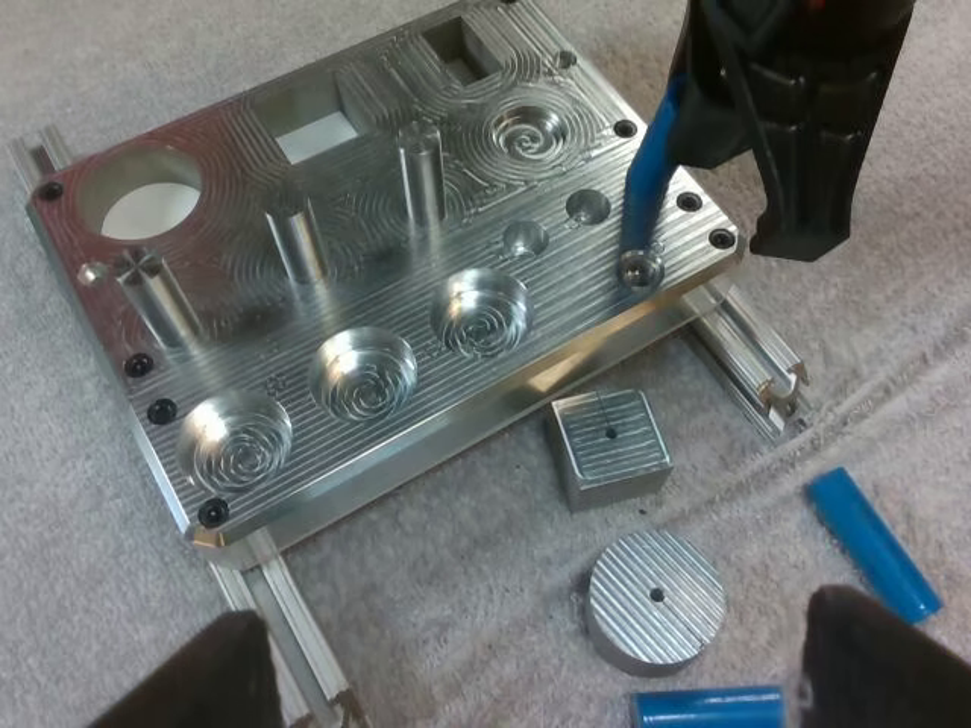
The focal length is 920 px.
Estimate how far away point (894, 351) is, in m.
0.419
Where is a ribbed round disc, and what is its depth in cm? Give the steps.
Position in the image: (656, 602)
Edges: (656, 531), (656, 674)
Size in the image = 674 - 531 = 143 px
Real size ~ 5.1 cm
Depth = focal length * real size / size in the image = 920 * 5.1 / 143 = 32.8 cm
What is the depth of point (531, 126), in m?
0.404
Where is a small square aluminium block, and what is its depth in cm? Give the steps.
Position in the image: (612, 455)
Edges: (595, 392), (622, 499)
Size in the image = sqrt((622 - 595)**2 + (499 - 392)**2) = 110 px
Real size ~ 4.5 cm
Depth = focal length * real size / size in the image = 920 * 4.5 / 110 = 37.6 cm
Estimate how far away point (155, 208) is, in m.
0.402
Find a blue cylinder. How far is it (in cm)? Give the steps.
Position in the image: (844, 508)
Edges: (854, 561), (891, 534)
Size in the image = sqrt((891 - 854)**2 + (561 - 534)**2) = 46 px
Real size ~ 1.8 cm
Depth = focal length * real size / size in the image = 920 * 1.8 / 46 = 36.0 cm
